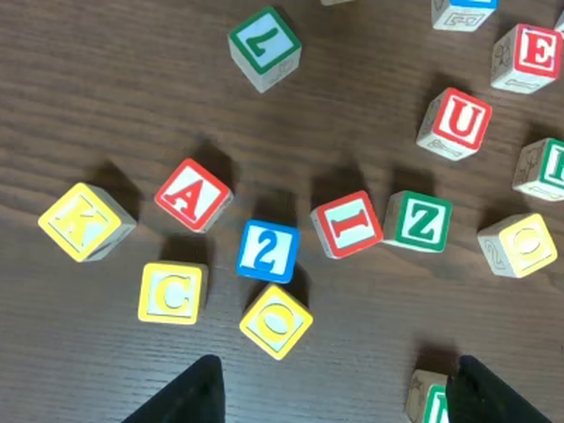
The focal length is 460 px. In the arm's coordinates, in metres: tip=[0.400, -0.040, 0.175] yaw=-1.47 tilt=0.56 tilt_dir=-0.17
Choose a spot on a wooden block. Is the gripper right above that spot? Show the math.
Wooden block: pixel (275, 325)
Spot straight below the gripper: (283, 306)
Error right in the image ≈ -0.004 m
Error up in the image ≈ -0.010 m
Image right, in the arm's axes = (cos(yaw), sin(yaw)) = (cos(-1.47), sin(-1.47)) = (0.101, -0.995)
Image up, in the arm's axes = (-sin(yaw), cos(yaw)) = (0.995, 0.101)
Move = error right × image right + error up × image up = -0.004 × (0.101, -0.995) + (-0.010) × (0.995, 0.101) = (-0.010, 0.003) m
Target = tip + move = (0.400, -0.040) + (-0.010, 0.003) = (0.390, -0.037) m
Length of the move = √((-0.010)² + 0.003²) = 0.010 m
Lined up (within 0.02 m)? 0.010 < 0.02, so yes
